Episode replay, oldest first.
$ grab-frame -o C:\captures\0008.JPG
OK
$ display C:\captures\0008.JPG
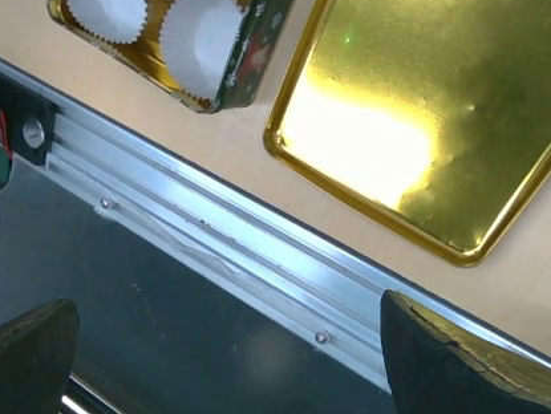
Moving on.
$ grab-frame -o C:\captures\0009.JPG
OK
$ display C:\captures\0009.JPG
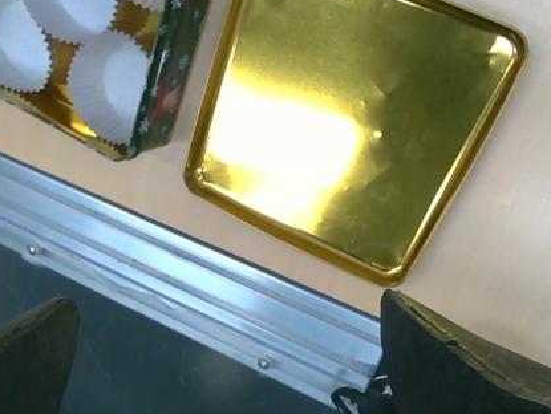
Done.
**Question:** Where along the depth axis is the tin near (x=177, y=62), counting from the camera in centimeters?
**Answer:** 34.7 cm, roughly.

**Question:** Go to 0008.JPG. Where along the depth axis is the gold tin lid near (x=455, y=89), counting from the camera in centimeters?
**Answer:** Maybe 33.2 cm.

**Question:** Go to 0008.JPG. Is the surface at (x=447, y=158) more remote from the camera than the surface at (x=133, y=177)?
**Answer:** no

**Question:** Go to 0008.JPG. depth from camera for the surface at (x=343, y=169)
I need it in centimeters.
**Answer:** I'd estimate 37.6 cm.

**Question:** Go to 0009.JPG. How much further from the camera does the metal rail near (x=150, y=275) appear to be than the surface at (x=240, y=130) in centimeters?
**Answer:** 6.9 cm, approximately.

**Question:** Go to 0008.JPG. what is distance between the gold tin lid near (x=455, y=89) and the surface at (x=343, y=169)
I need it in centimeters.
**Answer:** About 8.9 cm, straight-line.

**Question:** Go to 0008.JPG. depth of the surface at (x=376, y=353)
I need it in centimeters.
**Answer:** Roughly 40.1 cm.

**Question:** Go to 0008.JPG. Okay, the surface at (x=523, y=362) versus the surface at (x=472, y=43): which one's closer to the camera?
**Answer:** Going with the surface at (x=523, y=362).

